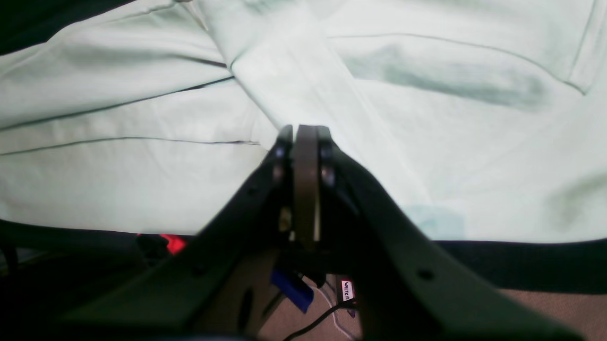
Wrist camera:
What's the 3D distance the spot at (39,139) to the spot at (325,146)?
342 millimeters

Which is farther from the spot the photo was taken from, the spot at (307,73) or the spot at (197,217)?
the spot at (197,217)

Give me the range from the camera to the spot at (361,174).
90 millimeters

